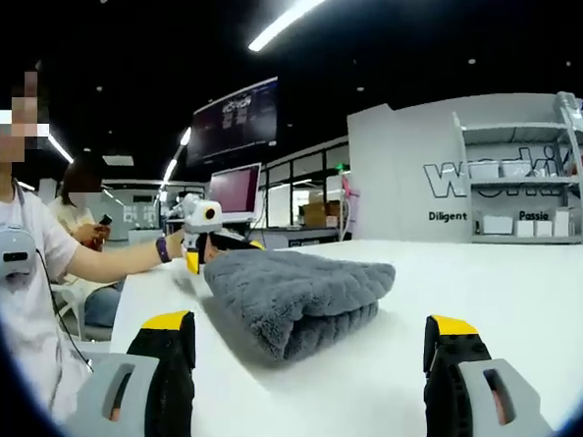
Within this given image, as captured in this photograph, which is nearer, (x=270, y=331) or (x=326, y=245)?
(x=270, y=331)

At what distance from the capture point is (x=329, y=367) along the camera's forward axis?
131 mm

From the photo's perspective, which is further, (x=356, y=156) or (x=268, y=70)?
(x=356, y=156)

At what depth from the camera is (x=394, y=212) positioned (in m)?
2.47

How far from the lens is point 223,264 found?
247 millimetres

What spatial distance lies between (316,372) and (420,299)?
20.6cm

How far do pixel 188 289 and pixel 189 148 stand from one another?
930 mm

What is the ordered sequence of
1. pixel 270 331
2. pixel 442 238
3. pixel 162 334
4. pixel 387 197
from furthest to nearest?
pixel 387 197
pixel 442 238
pixel 270 331
pixel 162 334

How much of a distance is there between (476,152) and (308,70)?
2.34 meters

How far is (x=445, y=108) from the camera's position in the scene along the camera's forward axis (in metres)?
1.93

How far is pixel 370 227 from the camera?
266.9 centimetres

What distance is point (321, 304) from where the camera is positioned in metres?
0.15

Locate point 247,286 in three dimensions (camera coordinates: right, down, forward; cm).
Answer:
(-4.0, 6.1, 18.0)

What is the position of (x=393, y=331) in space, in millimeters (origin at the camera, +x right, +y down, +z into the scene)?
(104, 118, 175)

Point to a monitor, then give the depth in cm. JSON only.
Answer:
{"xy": [235, 189], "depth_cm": 94.0}

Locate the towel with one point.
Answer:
[293, 287]

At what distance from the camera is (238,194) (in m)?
0.92

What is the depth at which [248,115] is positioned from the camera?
82.9 centimetres

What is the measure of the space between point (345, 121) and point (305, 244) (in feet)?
7.33
